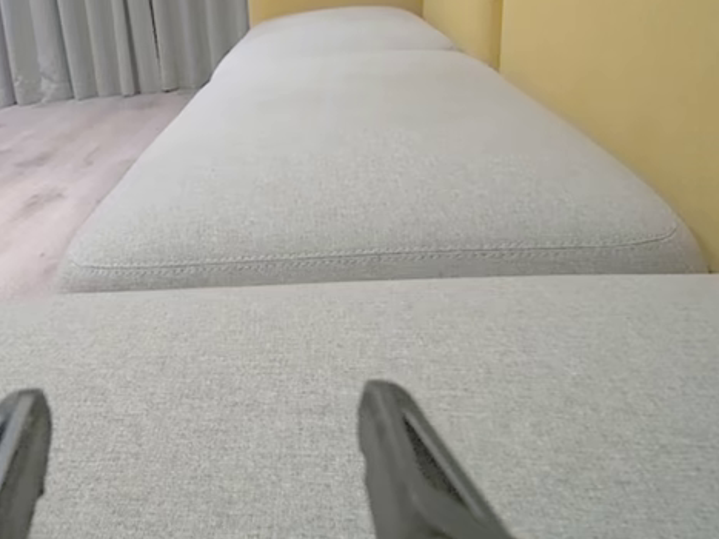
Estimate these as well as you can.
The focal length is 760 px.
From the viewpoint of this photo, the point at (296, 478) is 274 mm away.
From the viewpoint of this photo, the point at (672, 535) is 257 mm away.
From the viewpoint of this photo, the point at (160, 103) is 3356 mm away.
